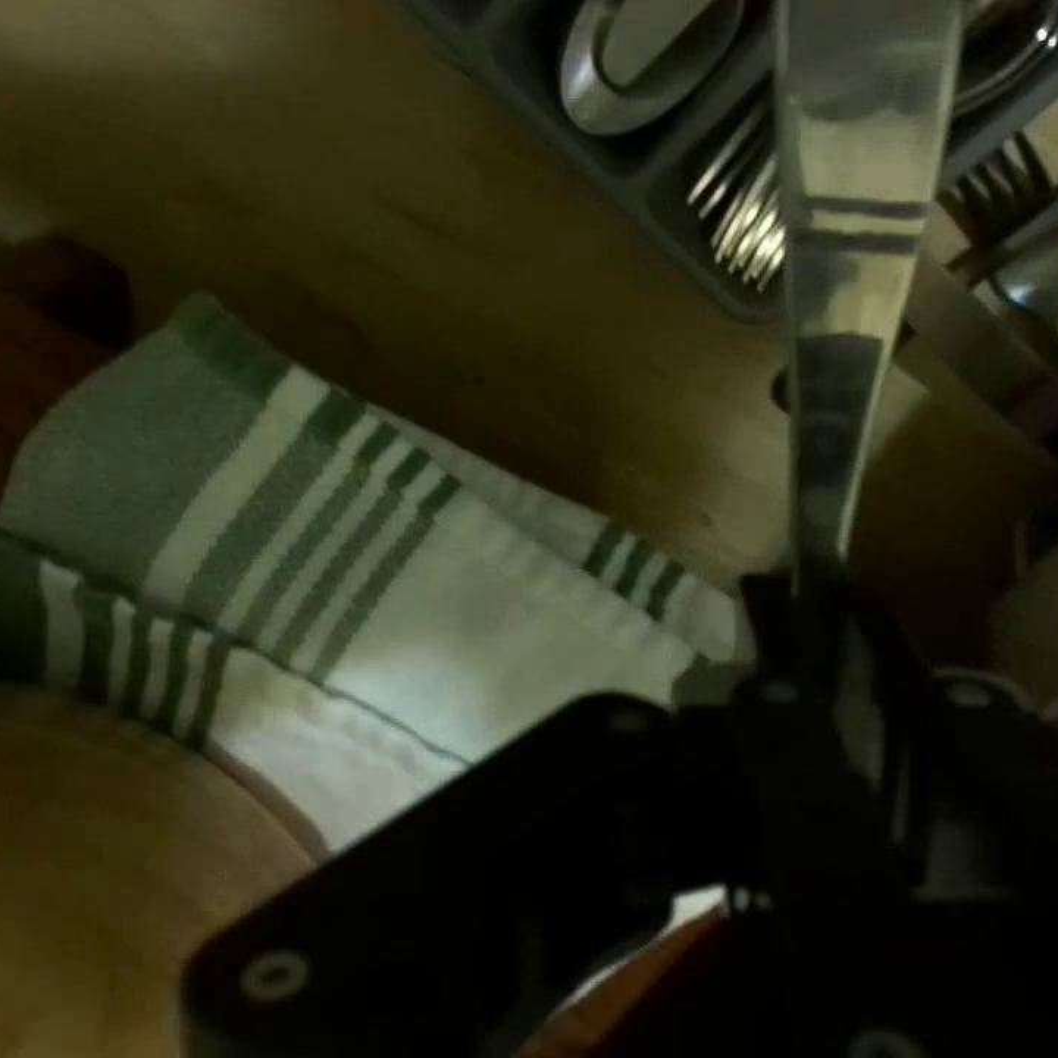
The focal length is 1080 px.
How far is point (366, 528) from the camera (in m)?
0.298
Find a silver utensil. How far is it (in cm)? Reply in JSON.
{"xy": [644, 46], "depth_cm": 30.8}
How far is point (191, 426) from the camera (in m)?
0.288
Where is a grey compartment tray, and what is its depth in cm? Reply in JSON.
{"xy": [651, 178], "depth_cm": 32.0}
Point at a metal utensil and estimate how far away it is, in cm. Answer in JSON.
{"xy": [867, 49], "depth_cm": 14.3}
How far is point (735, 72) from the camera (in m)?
0.300
